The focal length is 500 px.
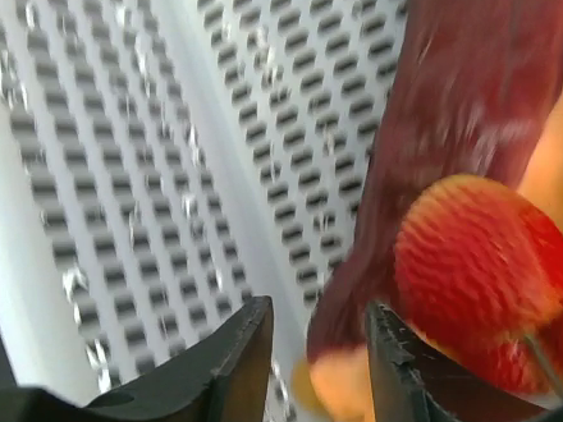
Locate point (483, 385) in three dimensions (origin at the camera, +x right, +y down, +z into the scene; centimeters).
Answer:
(3.4, 2.9, 8.0)

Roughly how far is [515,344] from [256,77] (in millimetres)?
160

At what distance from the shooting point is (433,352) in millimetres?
96

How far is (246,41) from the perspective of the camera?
9.03 inches

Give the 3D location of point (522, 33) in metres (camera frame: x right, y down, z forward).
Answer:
(0.067, -0.050, 0.137)

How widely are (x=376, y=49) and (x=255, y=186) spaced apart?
7.7 centimetres

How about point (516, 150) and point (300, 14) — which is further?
point (300, 14)

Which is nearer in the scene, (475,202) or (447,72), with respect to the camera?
(475,202)

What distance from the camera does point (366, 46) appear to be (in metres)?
0.207

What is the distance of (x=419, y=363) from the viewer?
0.090m

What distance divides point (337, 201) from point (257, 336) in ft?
0.328

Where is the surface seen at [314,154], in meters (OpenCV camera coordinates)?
(0.014, -0.024, 0.215)

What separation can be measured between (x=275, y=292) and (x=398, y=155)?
0.092m

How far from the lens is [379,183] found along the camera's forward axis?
6.30 inches

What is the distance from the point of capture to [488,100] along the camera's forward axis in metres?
0.140

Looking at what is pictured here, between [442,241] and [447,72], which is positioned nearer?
[442,241]

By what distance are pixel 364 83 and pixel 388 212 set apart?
0.073 m

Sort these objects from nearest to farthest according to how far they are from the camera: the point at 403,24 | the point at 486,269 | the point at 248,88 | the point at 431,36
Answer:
the point at 486,269 → the point at 431,36 → the point at 403,24 → the point at 248,88

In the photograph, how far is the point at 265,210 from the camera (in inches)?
8.82

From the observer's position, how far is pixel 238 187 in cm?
22.5

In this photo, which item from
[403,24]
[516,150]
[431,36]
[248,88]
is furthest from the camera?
[248,88]

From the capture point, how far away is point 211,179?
8.71 inches
